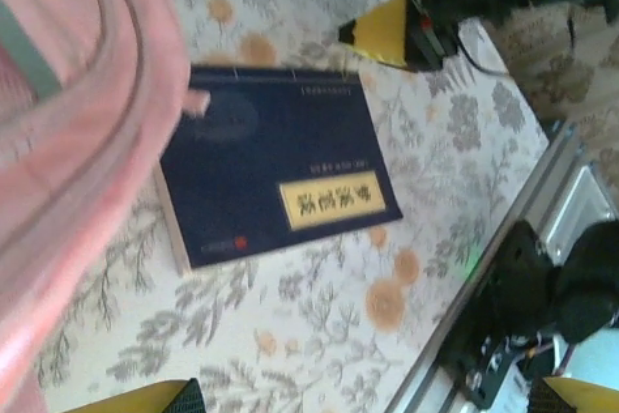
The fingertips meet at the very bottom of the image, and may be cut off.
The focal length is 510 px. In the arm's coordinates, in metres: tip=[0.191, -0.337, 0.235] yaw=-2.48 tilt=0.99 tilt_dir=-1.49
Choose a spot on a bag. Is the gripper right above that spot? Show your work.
Bag: pixel (63, 66)
Where the gripper would land: (87, 396)
Offset right in the picture ≈ -0.050 m
Offset up in the picture ≈ 0.107 m
Picture right, in the arm's axes = (cos(yaw), sin(yaw)) = (cos(-2.48), sin(-2.48)) = (-0.789, -0.614)
Picture up, in the arm's axes = (-sin(yaw), cos(yaw)) = (0.614, -0.789)
Move = offset right × picture right + offset up × picture up = -0.050 × (-0.789, -0.614) + 0.107 × (0.614, -0.789) = (0.105, -0.054) m
New position = tip + move = (0.191, -0.337) + (0.105, -0.054) = (0.296, -0.391) m
Length of the move = √(0.105² + (-0.054)²) = 0.118 m
Lined up (within 0.02 m)? 0.118 ≥ 0.02, so no
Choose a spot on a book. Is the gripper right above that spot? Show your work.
Book: pixel (281, 169)
Where the gripper would land: (87, 396)
Offset right in the picture ≈ 0.100 m
Offset up in the picture ≈ 0.148 m
Picture right, in the arm's axes = (cos(yaw), sin(yaw)) = (cos(-2.48), sin(-2.48)) = (-0.789, -0.614)
Picture up, in the arm's axes = (-sin(yaw), cos(yaw)) = (0.614, -0.789)
Move = offset right × picture right + offset up × picture up = 0.100 × (-0.789, -0.614) + 0.148 × (0.614, -0.789) = (0.012, -0.178) m
New position = tip + move = (0.191, -0.337) + (0.012, -0.178) = (0.203, -0.515) m
Length of the move = √(0.012² + (-0.178)²) = 0.178 m
Lined up (within 0.02 m)? 0.178 ≥ 0.02, so no
